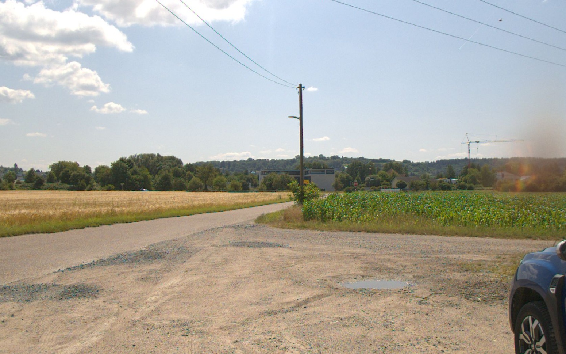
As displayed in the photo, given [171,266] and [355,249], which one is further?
[355,249]

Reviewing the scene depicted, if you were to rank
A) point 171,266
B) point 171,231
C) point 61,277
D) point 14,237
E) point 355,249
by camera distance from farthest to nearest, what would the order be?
1. point 171,231
2. point 14,237
3. point 355,249
4. point 171,266
5. point 61,277

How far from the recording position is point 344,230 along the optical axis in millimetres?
20148

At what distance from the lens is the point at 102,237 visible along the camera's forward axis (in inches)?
686

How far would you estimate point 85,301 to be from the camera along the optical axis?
807cm

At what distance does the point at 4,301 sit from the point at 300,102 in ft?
112

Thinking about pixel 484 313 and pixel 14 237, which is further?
pixel 14 237

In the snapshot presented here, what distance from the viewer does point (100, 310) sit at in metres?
7.65

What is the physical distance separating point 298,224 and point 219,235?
14.0ft

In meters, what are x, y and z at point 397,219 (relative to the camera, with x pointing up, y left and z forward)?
(-1.44, -4.10, 21.09)

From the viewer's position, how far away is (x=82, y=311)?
7569 millimetres

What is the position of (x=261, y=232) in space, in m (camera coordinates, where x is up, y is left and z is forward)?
(-1.78, 0.73, 19.82)

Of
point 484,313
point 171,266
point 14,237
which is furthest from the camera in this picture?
point 14,237

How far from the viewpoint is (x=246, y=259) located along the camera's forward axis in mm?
12805

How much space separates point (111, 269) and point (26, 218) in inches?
444

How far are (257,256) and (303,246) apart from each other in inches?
106

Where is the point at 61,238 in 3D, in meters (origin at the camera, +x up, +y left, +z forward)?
(-1.69, 6.42, 17.18)

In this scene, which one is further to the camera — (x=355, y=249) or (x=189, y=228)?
(x=189, y=228)

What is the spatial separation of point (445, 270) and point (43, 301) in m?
7.09

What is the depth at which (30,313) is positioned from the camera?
726 cm

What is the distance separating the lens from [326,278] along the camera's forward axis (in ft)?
33.9

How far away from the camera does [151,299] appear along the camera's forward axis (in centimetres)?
825

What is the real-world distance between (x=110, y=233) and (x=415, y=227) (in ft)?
32.2
